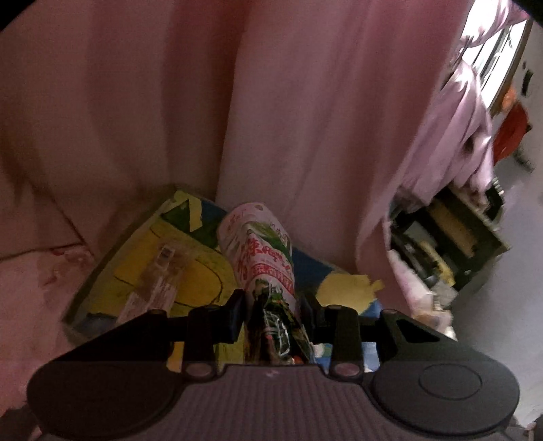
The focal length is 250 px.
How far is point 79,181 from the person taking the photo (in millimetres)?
220

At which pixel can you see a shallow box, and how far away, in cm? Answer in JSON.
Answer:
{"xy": [101, 271], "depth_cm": 19.3}

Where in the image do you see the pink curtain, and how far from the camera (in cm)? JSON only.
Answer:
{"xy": [305, 119], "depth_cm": 27.1}

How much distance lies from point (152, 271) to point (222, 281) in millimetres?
99

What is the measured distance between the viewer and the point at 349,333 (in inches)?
3.18

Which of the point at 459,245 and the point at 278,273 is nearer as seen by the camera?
the point at 278,273

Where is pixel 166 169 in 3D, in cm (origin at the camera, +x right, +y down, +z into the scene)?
(-14.3, -9.0, 30.7)

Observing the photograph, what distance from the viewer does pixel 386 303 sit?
381mm

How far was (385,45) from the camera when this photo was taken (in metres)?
0.238

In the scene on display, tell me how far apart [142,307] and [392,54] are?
0.404 metres

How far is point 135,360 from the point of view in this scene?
0.058 meters

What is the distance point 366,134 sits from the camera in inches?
12.08

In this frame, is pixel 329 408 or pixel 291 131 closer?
pixel 329 408

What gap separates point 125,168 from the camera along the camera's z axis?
261mm

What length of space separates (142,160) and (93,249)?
12.4cm

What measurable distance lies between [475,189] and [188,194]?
2.593ft

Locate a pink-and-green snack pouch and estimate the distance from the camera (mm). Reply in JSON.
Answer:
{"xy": [261, 251], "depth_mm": 152}

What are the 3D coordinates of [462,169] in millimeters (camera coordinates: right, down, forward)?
(577, -203, 587)

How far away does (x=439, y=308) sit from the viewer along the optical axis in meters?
0.396

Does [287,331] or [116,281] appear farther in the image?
[116,281]
